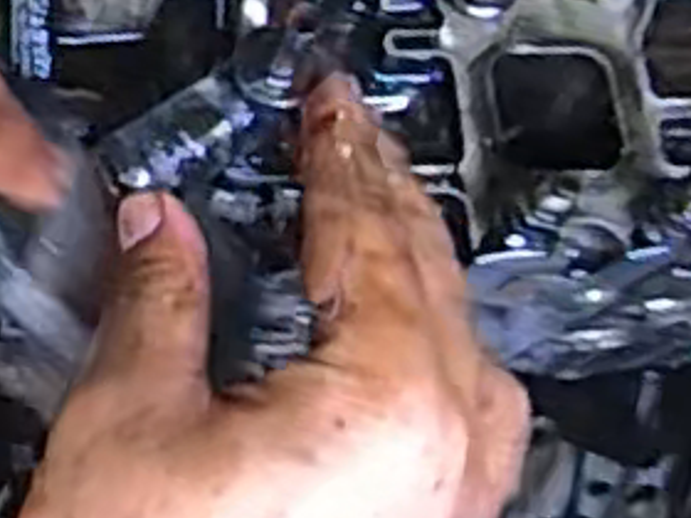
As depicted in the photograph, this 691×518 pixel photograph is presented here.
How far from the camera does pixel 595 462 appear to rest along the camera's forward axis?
63.8cm

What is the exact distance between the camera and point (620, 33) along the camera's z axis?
0.390 m

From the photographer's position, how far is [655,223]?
0.370m

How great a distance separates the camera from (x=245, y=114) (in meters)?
0.323

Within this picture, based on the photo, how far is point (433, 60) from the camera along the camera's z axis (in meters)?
0.373

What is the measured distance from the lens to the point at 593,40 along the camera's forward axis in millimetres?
383

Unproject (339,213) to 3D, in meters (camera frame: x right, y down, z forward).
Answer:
(-0.002, -0.009, 0.285)

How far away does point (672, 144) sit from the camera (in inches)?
15.22

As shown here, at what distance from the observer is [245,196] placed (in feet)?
1.171

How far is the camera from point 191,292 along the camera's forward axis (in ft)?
0.958

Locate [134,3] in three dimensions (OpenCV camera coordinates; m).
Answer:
(-0.055, -0.067, 0.374)
